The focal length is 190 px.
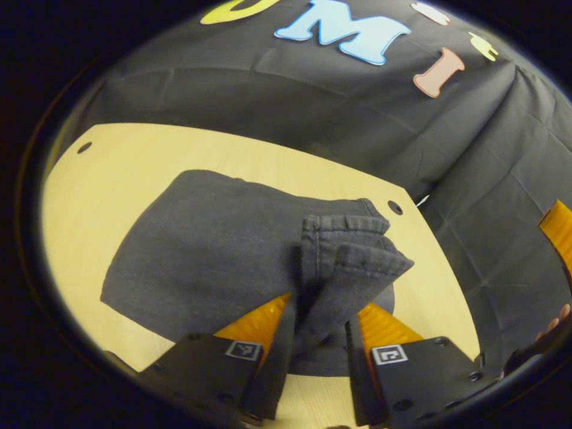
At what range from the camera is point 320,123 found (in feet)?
1.622

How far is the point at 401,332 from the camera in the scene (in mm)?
74

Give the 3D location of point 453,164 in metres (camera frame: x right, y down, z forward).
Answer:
(0.714, -0.262, 0.554)

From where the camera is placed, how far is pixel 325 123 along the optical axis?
49.2 cm

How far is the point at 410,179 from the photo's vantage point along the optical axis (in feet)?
2.100

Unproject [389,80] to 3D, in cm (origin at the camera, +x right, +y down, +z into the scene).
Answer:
(26.4, -44.1, 34.6)

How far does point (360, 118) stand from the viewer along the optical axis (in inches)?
18.28

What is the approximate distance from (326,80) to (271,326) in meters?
0.577

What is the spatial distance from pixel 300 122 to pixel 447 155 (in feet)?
2.019

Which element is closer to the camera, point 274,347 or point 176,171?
point 274,347

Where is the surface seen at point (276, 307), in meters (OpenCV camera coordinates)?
(-0.010, 0.079, 0.127)

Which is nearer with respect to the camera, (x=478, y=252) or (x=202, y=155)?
(x=202, y=155)

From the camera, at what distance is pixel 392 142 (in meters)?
0.517

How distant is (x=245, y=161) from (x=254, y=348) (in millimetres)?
329

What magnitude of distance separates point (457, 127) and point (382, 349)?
82.1 cm

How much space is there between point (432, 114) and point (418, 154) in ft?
0.637

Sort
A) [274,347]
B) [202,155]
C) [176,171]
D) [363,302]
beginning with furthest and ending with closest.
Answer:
[202,155], [176,171], [363,302], [274,347]

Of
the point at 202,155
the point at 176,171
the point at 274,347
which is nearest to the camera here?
the point at 274,347

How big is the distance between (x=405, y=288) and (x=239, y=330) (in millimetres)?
320

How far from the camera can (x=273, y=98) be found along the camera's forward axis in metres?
0.436

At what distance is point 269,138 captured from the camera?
545 mm

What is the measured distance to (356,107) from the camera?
0.437 m

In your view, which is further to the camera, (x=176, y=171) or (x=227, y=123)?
(x=227, y=123)
